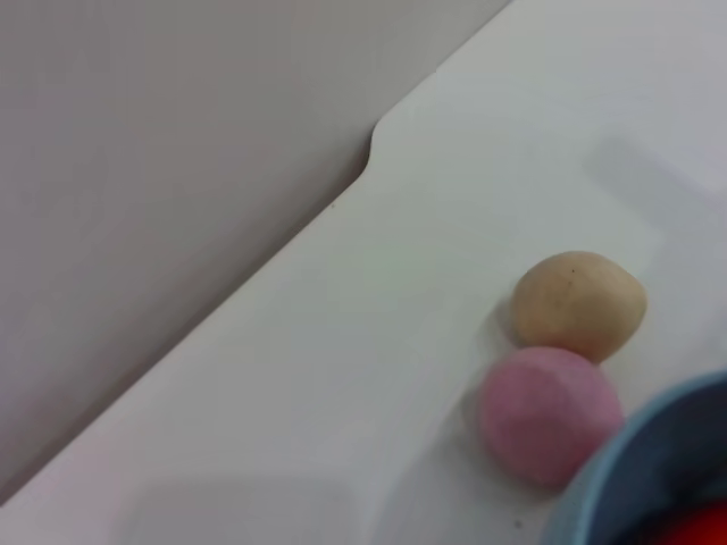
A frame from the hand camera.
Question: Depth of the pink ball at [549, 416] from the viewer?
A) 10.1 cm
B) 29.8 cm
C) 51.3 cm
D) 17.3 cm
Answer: B)

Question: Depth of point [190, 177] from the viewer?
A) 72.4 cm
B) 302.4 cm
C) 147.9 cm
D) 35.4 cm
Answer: D)

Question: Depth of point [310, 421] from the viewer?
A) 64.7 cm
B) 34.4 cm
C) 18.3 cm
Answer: B)

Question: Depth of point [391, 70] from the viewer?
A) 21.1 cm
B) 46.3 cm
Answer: B)

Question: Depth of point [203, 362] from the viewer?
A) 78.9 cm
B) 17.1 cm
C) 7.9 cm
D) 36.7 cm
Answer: D)

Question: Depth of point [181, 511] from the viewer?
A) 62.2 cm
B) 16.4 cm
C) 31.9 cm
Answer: C)

